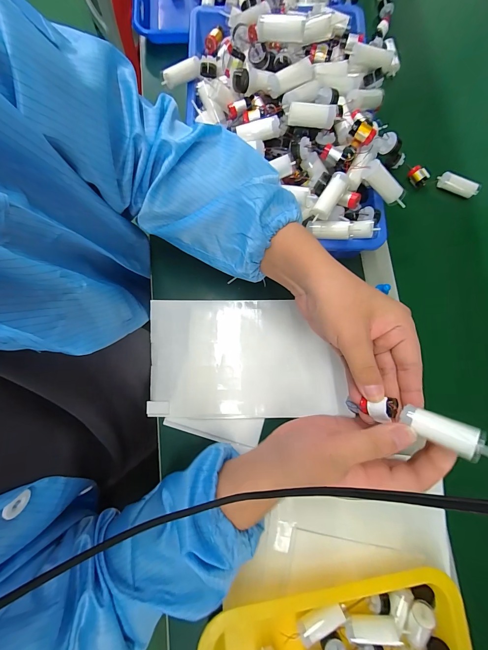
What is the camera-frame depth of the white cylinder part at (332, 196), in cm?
31.2
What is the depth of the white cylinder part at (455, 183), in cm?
41.1
